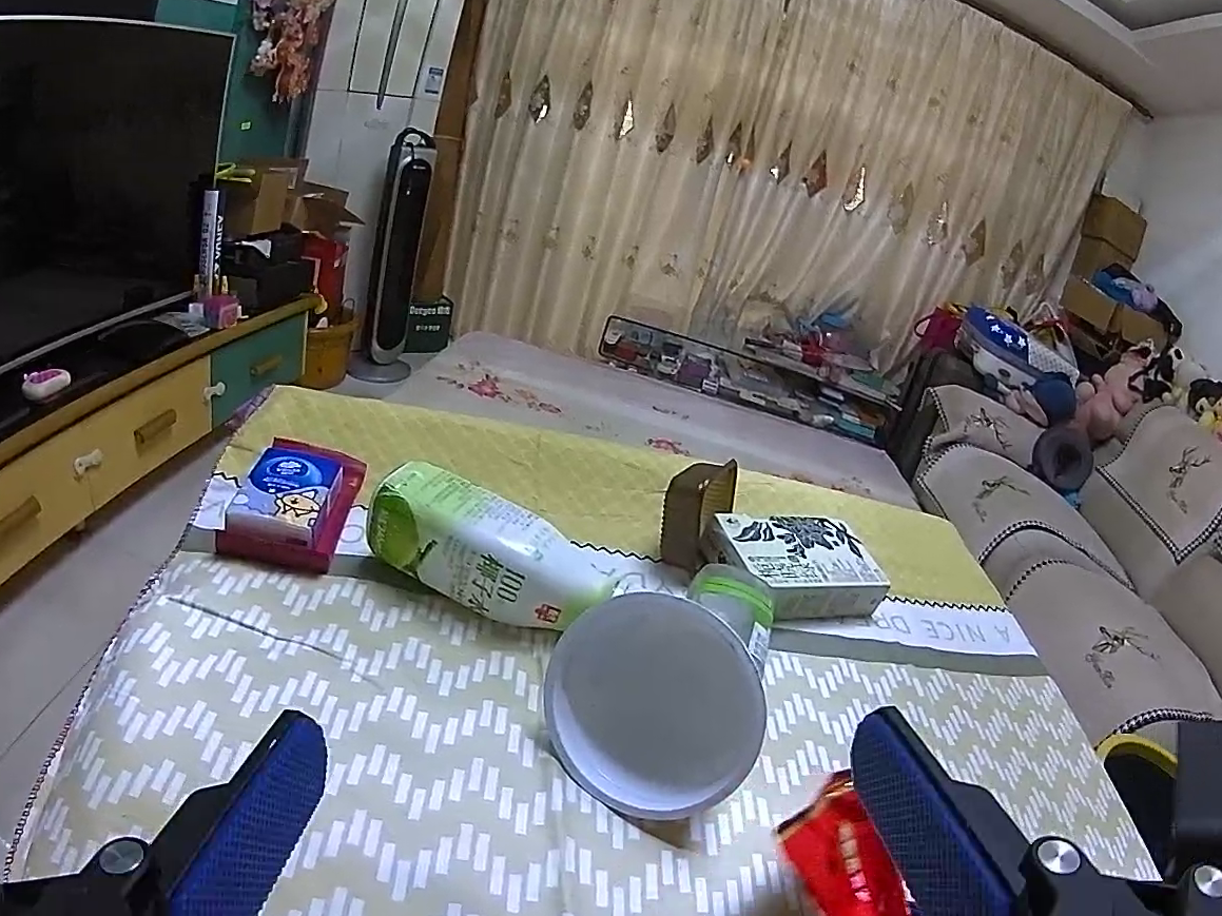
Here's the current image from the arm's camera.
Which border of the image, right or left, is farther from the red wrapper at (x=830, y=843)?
left
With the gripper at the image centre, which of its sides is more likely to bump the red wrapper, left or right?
right
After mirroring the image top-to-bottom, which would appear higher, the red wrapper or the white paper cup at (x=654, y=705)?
the red wrapper
